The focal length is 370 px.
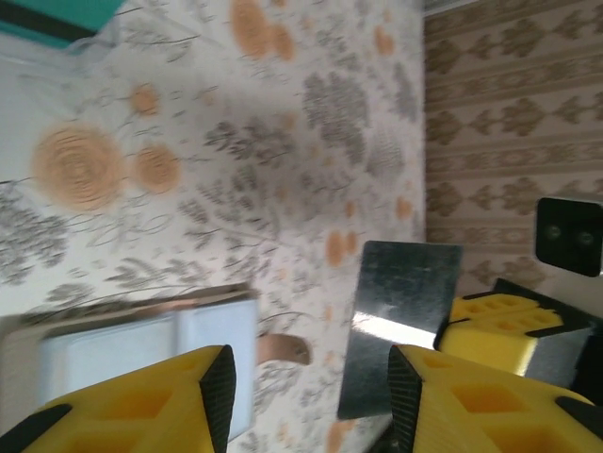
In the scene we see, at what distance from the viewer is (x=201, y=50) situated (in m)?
0.238

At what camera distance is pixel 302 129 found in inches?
13.34

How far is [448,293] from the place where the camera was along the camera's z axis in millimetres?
170

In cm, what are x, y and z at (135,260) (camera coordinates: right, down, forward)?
(-9.3, 1.8, 19.9)

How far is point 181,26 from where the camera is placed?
0.735 ft

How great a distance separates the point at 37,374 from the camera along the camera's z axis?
153 millimetres

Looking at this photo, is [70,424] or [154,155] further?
[154,155]

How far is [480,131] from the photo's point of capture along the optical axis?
0.690 metres

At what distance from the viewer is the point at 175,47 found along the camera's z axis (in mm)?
221

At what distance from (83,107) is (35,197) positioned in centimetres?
4.9

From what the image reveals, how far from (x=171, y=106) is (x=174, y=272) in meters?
0.100

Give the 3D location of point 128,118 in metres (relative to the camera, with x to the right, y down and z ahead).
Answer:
(-0.095, -0.058, 0.196)

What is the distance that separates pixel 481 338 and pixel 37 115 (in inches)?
8.80

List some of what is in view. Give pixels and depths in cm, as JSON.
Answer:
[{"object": "shiny dark rectangle", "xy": [400, 322], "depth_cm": 16.5}, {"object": "holder", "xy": [142, 354], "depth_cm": 19.3}]

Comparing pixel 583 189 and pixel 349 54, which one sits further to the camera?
pixel 583 189

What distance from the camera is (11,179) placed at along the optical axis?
15.2cm

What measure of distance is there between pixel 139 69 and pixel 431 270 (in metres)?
0.186

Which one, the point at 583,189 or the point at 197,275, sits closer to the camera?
the point at 197,275
